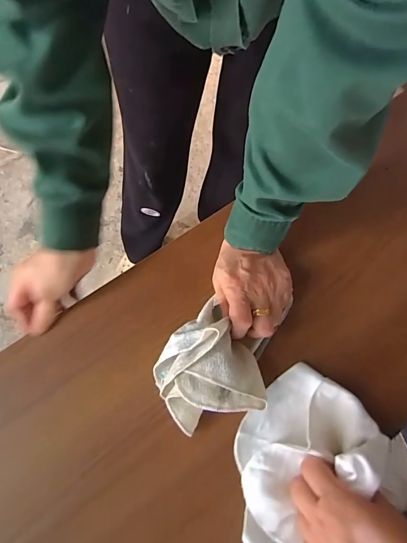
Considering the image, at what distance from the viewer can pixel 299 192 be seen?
0.912ft

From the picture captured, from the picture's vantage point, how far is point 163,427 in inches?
13.56

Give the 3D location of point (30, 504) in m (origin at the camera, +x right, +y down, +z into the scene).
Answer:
(-0.166, 0.224, 0.328)

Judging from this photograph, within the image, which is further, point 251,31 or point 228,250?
point 228,250

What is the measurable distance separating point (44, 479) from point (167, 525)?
129 millimetres

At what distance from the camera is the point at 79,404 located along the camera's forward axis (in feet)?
1.175

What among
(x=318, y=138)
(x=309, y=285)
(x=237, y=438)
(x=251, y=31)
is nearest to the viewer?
(x=318, y=138)

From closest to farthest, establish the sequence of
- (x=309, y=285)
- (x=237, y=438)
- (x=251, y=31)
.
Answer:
(x=251, y=31) → (x=237, y=438) → (x=309, y=285)

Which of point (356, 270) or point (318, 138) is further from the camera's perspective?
point (356, 270)

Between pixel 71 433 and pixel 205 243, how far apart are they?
24.8cm

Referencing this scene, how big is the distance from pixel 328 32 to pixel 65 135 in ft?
0.732

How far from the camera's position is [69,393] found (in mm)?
362

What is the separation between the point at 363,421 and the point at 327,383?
0.045m

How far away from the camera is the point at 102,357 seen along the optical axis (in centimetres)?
37.4

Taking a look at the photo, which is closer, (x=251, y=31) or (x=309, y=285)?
(x=251, y=31)

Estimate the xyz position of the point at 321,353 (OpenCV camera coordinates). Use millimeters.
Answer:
(129, 89, 373)

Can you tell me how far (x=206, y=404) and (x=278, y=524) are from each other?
126 mm

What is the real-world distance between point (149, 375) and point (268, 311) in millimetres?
143

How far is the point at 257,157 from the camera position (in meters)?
0.279

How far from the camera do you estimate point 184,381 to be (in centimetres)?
31.7

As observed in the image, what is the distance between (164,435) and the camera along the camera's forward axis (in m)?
0.342

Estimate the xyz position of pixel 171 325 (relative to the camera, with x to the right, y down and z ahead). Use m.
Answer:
(-0.035, 0.060, 0.379)

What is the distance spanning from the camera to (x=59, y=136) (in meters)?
0.299
